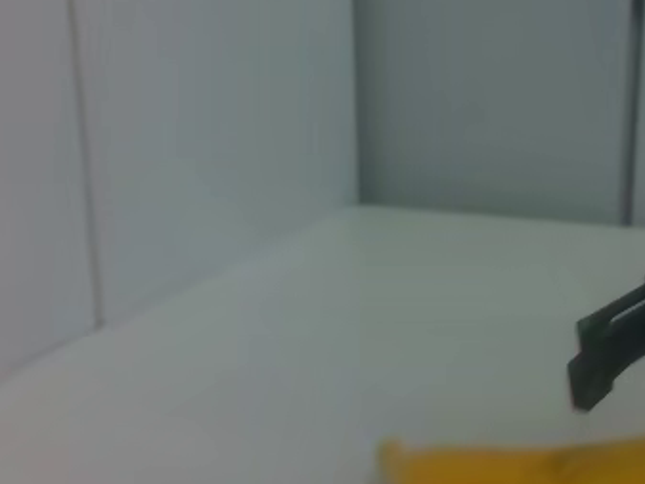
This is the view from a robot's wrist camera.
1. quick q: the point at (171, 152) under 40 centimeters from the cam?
no
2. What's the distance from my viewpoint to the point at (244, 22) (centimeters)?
86.5 centimeters
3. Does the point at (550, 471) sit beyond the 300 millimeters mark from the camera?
yes
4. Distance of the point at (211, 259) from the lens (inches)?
33.8 inches
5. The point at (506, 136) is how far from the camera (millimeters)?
989 millimeters
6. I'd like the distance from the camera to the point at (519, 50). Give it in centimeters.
96.4 centimeters
